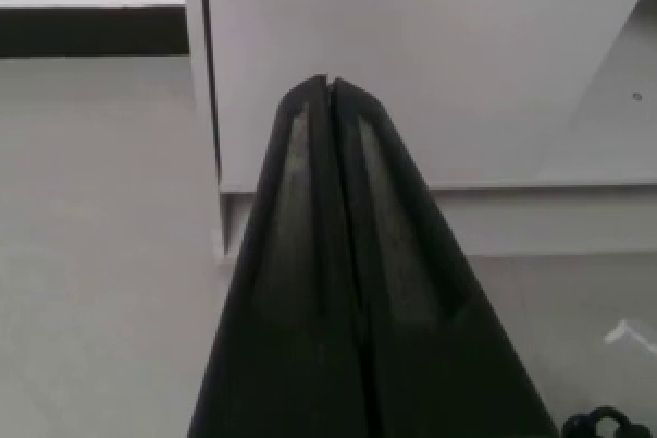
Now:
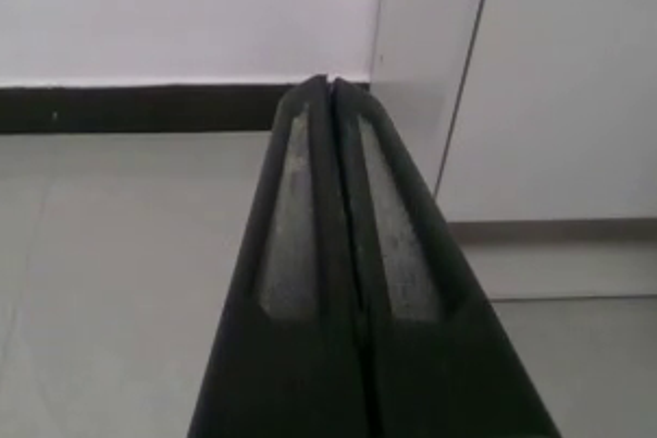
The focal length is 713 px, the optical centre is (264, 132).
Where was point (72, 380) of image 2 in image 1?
out of view
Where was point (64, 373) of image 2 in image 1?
out of view
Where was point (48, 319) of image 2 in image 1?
out of view
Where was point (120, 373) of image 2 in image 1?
out of view
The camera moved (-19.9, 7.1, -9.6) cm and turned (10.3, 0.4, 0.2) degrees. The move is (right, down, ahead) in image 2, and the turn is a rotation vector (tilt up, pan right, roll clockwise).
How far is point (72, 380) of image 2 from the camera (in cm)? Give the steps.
Same point in image 1: out of view, so can't triangulate
Depth: about 70.0 cm
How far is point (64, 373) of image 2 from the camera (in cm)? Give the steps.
Same point in image 1: out of view, so can't triangulate
Depth: about 70.3 cm
